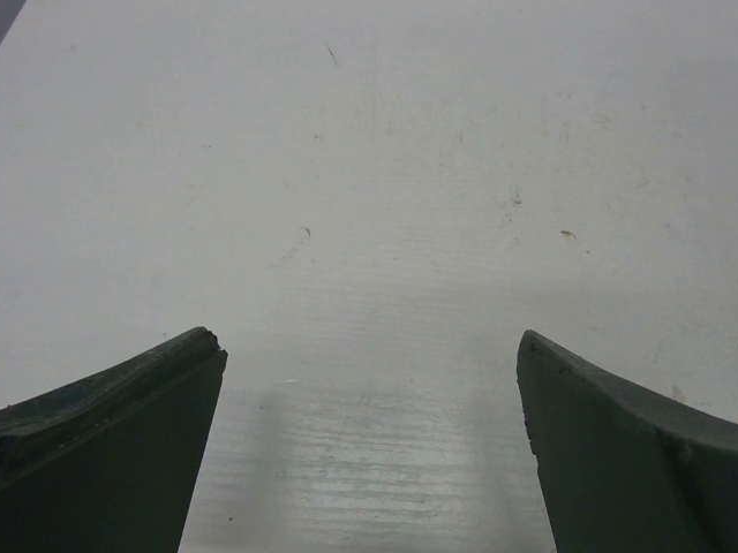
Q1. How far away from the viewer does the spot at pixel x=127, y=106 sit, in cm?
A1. 26.1 cm.

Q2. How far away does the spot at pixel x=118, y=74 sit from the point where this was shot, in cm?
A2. Approximately 27.2 cm.

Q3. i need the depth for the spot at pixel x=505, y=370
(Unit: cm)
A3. Roughly 19.2 cm from the viewpoint.

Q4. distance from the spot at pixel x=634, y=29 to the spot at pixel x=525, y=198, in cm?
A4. Somewhere around 14.5 cm.

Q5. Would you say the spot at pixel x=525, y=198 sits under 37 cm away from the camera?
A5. Yes.

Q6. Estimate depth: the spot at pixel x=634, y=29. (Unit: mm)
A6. Estimated at 284 mm.

